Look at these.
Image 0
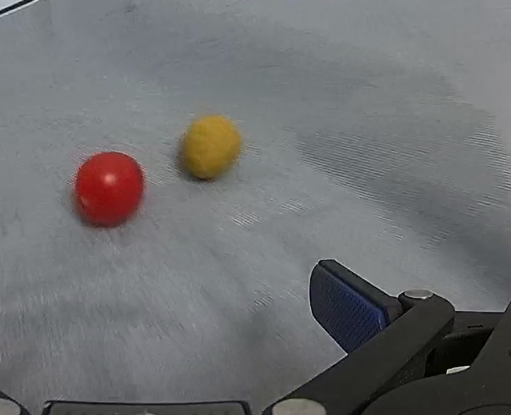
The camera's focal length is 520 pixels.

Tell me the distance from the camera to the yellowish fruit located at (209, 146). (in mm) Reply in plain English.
From the lens, the yellowish fruit located at (209, 146) is about 217 mm away.
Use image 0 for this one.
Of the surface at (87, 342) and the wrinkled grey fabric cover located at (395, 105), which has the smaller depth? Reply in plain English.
Depth-wise, of the surface at (87, 342) and the wrinkled grey fabric cover located at (395, 105), the nearer is the surface at (87, 342).
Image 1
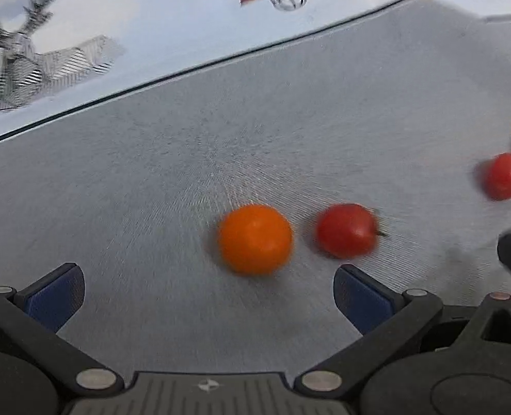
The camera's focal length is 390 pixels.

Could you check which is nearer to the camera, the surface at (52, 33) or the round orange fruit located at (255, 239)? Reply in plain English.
Of the surface at (52, 33) and the round orange fruit located at (255, 239), the one in front from the camera's view is the round orange fruit located at (255, 239).
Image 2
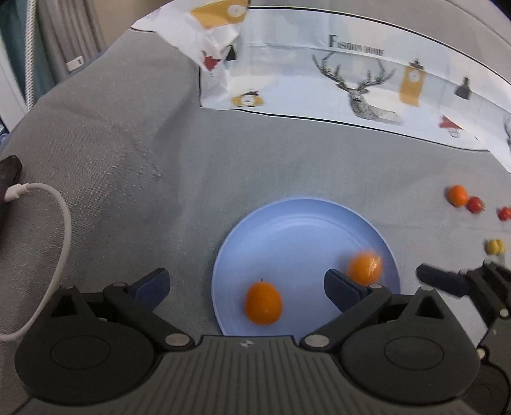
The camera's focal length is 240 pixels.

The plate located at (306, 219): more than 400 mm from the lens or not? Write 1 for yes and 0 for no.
0
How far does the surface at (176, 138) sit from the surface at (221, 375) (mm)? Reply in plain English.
The surface at (221, 375) and the surface at (176, 138) are 270 mm apart.
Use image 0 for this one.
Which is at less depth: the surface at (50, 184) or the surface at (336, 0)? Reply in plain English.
Depth-wise, of the surface at (50, 184) and the surface at (336, 0), the nearer is the surface at (50, 184).
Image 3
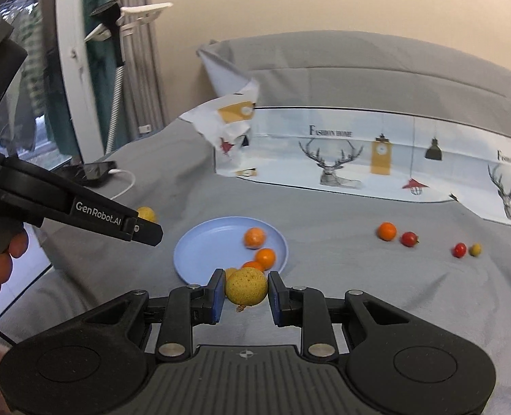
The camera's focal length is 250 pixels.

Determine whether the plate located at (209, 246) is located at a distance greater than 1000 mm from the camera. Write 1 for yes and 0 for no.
0
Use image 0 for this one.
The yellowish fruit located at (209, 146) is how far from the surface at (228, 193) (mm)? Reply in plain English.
The actual distance between the surface at (228, 193) and the yellowish fruit located at (209, 146) is close to 21 mm.
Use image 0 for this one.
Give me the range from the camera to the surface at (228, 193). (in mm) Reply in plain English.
The range from the camera to the surface at (228, 193) is 218 mm.
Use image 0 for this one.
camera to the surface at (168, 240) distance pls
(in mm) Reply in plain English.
From the look of it, the surface at (168, 240) is 199 mm from the camera.
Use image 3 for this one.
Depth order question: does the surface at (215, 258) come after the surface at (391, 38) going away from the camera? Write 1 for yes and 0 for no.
0
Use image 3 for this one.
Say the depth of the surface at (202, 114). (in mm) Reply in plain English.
Seen from the camera, the surface at (202, 114) lies at a depth of 675 mm.
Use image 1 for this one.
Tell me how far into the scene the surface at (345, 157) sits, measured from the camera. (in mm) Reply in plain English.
The estimated depth of the surface at (345, 157) from the camera is 227 mm.
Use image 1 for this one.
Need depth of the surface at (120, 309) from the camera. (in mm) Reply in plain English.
The image puts the surface at (120, 309) at a depth of 189 mm.
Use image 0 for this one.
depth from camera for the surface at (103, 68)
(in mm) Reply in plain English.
From the lens, the surface at (103, 68) is about 256 mm away.
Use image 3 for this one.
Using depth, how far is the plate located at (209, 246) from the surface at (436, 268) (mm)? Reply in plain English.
The real-world distance between the plate located at (209, 246) and the surface at (436, 268) is approximately 425 mm.
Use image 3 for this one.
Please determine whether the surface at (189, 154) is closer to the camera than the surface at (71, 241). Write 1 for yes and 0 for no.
0
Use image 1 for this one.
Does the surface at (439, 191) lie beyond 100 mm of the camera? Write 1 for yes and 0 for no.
1
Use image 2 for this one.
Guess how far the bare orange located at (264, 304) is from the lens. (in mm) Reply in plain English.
The scene depth at the bare orange located at (264, 304) is 193 mm.
